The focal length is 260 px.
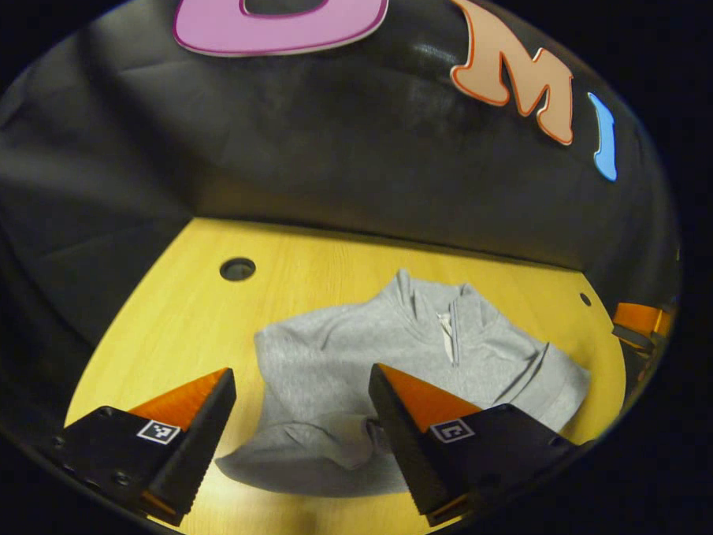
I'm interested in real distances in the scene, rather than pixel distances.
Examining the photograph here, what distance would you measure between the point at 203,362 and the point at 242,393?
5.7 cm

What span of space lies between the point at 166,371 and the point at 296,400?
0.467 feet

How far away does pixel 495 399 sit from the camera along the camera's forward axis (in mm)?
216

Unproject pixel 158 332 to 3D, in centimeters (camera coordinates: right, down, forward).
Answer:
(-22.2, 8.8, 21.5)

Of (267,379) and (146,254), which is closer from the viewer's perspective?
(267,379)

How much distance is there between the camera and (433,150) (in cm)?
28.4

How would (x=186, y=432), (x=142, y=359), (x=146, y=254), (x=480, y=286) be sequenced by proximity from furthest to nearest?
(x=480, y=286) → (x=146, y=254) → (x=142, y=359) → (x=186, y=432)

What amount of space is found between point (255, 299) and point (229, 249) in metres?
0.116

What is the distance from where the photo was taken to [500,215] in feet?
1.295

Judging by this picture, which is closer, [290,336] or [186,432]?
[186,432]

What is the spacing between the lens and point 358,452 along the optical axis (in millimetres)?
160

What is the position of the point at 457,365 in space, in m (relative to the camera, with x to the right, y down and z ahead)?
(0.119, 0.122, 0.250)

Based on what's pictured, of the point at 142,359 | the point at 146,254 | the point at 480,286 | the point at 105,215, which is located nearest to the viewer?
the point at 142,359

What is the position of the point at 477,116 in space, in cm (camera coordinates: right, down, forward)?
(17.0, -21.3, 24.1)

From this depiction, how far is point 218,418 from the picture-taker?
86mm

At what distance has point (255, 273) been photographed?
12.84 inches

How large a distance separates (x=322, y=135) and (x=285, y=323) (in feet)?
0.820

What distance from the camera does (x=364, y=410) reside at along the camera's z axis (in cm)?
19.8

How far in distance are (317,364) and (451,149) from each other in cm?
33.0

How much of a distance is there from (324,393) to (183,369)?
5.82 inches

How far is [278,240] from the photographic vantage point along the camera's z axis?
0.385 m

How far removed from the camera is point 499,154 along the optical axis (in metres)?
0.289
